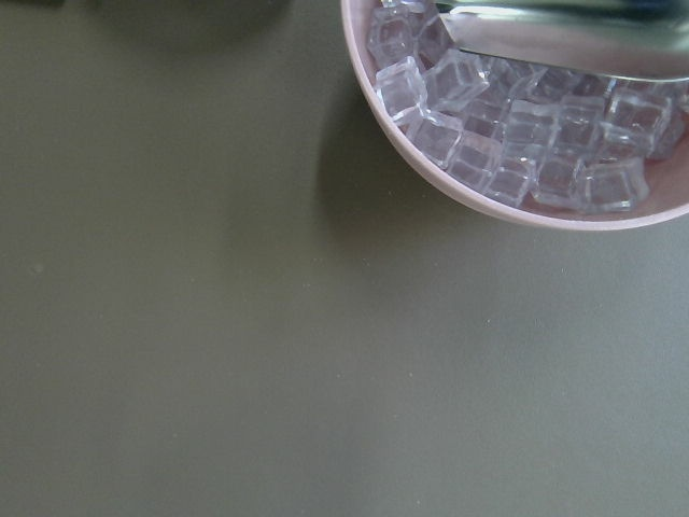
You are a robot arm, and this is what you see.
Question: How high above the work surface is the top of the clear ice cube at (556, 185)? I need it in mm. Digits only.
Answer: 49

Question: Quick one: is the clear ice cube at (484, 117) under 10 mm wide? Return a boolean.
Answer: False

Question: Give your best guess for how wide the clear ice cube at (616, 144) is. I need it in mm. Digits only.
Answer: 21

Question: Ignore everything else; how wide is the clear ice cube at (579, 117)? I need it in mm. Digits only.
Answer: 19

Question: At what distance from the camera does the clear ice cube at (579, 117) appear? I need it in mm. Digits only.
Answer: 245

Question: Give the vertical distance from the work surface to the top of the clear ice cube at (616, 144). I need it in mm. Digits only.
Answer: 54

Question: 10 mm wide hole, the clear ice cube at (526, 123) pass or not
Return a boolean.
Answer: False

